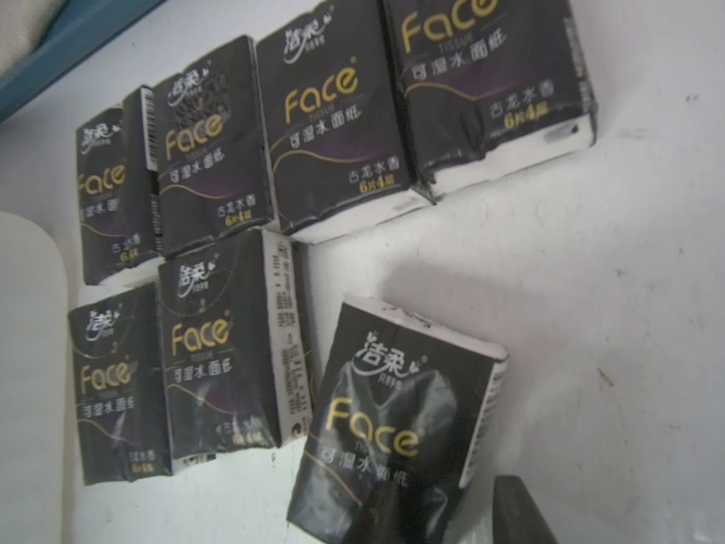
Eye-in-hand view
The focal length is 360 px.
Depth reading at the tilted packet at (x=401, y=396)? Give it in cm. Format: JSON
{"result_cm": 8.4}
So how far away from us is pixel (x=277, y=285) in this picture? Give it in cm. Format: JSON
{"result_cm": 11.5}
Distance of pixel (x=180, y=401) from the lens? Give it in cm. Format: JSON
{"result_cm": 11.9}
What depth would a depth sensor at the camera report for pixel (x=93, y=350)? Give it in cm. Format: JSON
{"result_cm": 14.3}
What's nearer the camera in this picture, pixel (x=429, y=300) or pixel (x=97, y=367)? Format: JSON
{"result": "pixel (x=429, y=300)"}
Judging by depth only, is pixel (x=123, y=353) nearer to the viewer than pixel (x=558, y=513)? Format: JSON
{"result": false}
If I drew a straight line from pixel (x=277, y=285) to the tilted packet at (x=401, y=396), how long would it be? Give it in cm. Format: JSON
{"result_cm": 5.3}
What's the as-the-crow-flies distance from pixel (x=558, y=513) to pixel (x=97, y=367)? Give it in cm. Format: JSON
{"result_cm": 15.6}
